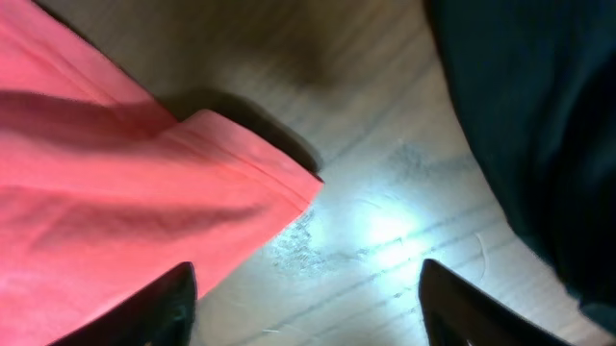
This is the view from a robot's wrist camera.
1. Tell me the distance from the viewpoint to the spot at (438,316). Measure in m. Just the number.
0.082
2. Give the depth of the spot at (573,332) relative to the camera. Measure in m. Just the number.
0.195
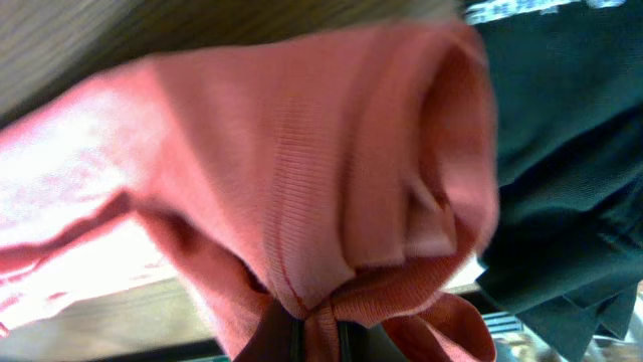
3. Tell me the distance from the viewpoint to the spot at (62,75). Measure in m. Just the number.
0.147
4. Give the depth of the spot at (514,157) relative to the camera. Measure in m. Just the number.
0.155
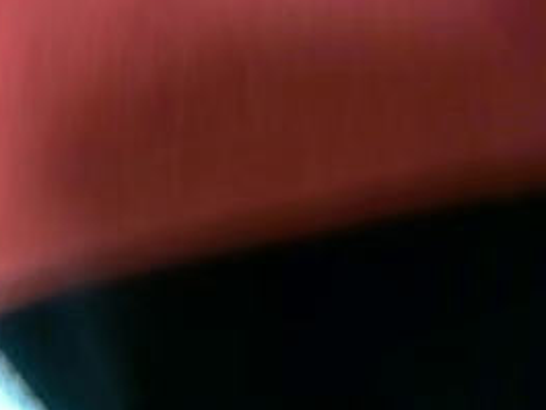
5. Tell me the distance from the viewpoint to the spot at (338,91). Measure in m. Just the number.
0.089
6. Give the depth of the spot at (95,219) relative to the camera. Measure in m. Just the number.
0.092
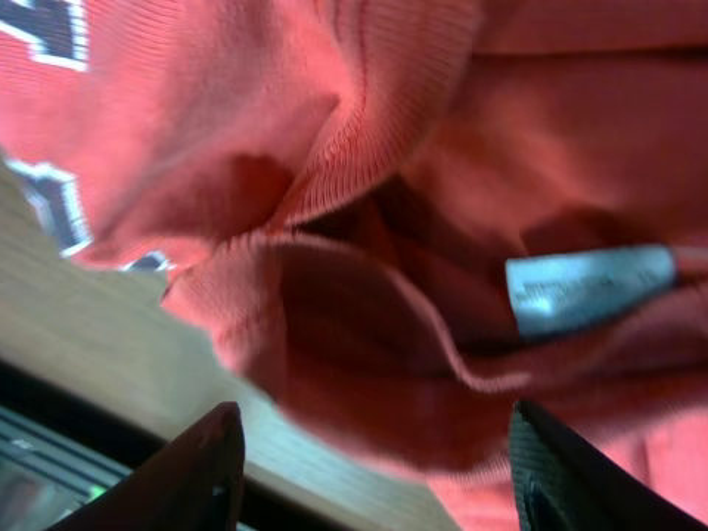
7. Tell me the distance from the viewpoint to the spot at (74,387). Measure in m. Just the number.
0.264
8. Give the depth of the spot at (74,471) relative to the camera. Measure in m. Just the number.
0.278
